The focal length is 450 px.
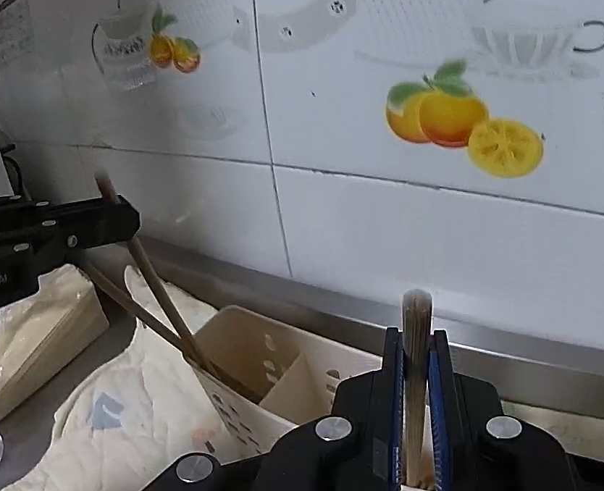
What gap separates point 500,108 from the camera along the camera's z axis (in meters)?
0.23

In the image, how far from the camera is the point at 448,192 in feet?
0.90

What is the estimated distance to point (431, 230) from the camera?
0.30 m

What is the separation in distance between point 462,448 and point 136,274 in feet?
1.44

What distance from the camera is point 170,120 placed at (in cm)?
38.7

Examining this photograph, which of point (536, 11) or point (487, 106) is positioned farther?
point (487, 106)

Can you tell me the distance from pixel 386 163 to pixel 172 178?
0.762 ft

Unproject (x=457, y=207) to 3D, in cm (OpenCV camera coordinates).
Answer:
(10.0, -2.5, 27.5)

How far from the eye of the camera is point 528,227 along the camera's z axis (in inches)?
9.96

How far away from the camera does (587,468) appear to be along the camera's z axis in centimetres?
6.1

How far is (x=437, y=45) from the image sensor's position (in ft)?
0.75

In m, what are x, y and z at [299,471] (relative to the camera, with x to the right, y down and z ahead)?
(-0.002, 0.038, 0.070)

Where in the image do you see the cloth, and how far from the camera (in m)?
[71,471], 0.367 m

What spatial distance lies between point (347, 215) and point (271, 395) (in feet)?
0.46

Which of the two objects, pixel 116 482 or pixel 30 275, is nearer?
pixel 30 275

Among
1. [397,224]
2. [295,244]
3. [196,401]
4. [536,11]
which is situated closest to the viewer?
[536,11]

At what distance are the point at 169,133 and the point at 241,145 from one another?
90mm

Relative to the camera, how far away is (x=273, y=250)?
0.40 m
